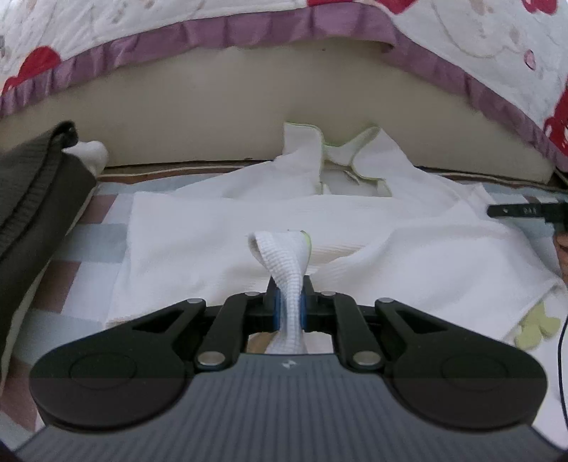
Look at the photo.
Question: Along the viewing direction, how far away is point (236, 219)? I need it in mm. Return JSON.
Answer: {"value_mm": 285}

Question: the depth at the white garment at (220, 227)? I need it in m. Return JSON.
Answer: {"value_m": 0.277}

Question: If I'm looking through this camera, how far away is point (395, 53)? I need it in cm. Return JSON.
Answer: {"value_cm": 27.3}

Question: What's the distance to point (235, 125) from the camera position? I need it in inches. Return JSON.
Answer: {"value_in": 14.3}

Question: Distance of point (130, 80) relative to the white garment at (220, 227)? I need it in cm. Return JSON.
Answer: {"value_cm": 26.5}

